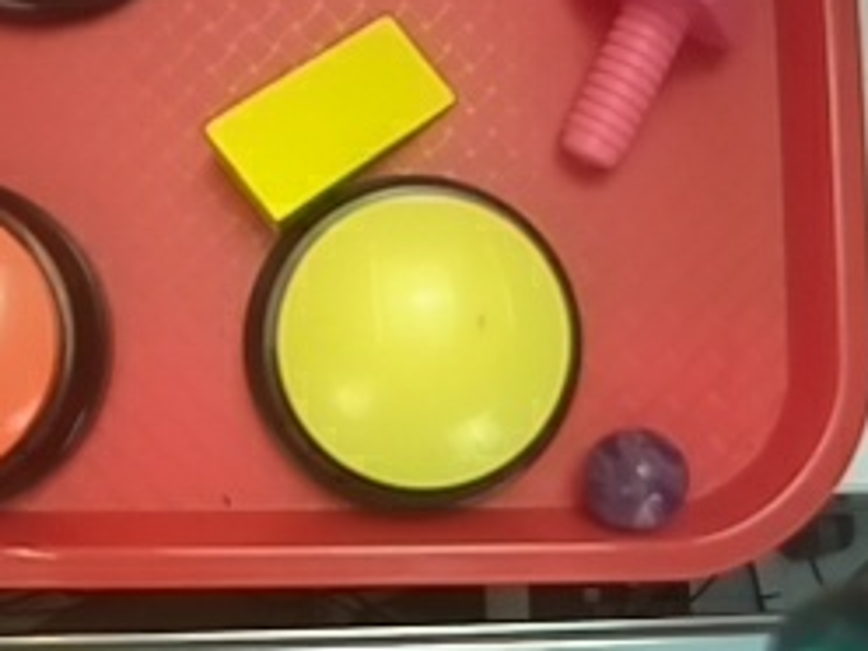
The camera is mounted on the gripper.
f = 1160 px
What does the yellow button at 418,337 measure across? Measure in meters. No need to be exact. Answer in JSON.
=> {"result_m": 0.08}
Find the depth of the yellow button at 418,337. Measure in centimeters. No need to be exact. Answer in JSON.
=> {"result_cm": 28}
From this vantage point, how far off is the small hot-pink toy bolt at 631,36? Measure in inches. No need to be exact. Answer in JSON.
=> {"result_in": 12}
